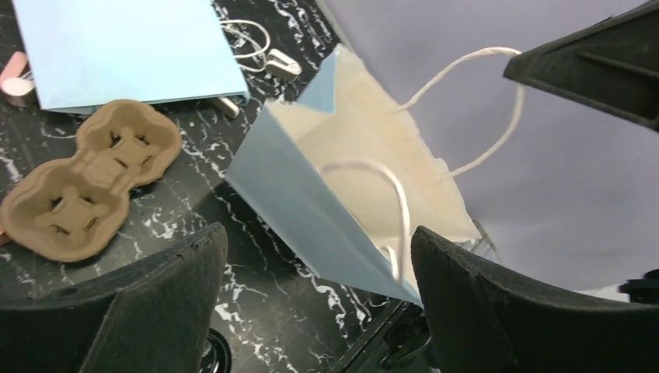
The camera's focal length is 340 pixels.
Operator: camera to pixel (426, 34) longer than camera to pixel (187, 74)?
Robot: Yes
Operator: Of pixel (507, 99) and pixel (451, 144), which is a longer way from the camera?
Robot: Pixel (451, 144)
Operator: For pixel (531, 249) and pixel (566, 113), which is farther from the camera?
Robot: Pixel (531, 249)
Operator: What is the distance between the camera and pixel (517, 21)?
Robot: 21.9 inches
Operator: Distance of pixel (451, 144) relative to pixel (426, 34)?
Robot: 9.3 inches
